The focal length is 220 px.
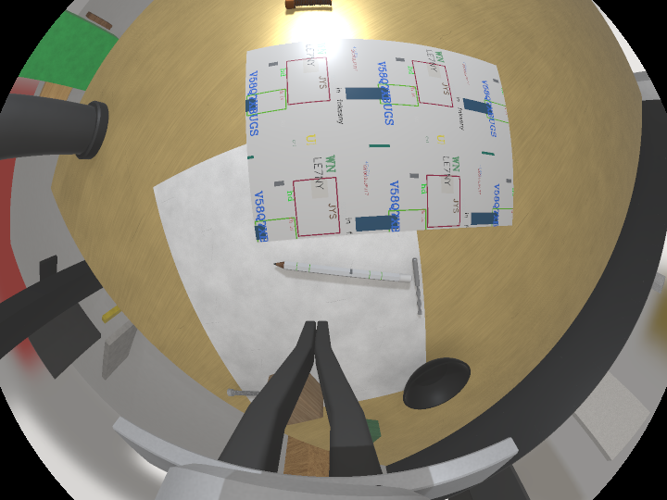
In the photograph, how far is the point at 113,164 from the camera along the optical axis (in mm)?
179

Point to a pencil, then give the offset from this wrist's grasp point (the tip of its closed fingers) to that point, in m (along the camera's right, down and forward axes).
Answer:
(345, 271), offset (0.020, -0.021, 0.105)

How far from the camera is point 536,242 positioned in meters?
0.221

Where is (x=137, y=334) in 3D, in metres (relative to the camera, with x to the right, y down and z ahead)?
(-1.502, 0.650, 1.166)

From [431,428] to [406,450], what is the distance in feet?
0.347

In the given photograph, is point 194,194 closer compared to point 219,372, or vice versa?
point 194,194

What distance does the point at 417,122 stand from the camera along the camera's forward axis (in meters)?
0.185

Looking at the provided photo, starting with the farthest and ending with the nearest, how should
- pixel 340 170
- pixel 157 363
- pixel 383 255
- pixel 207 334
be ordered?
pixel 157 363, pixel 207 334, pixel 383 255, pixel 340 170

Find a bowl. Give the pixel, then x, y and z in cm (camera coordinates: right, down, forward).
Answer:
[435,382], at (15.3, 19.9, 27.1)

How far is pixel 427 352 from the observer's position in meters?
0.258

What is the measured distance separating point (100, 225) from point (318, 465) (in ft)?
4.902

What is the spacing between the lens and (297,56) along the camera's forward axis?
0.163 meters

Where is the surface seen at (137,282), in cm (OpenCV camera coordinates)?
(-27.0, 4.5, 22.4)

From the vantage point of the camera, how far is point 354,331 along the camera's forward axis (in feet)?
0.798

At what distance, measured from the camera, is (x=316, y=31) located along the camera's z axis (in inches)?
6.09

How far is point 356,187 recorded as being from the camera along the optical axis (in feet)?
0.662

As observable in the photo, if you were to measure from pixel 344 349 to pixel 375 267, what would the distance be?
11.0 centimetres

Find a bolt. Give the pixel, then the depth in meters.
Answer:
[233, 392], 0.264 meters

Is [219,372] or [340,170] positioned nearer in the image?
[340,170]

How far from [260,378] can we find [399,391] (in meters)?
0.202
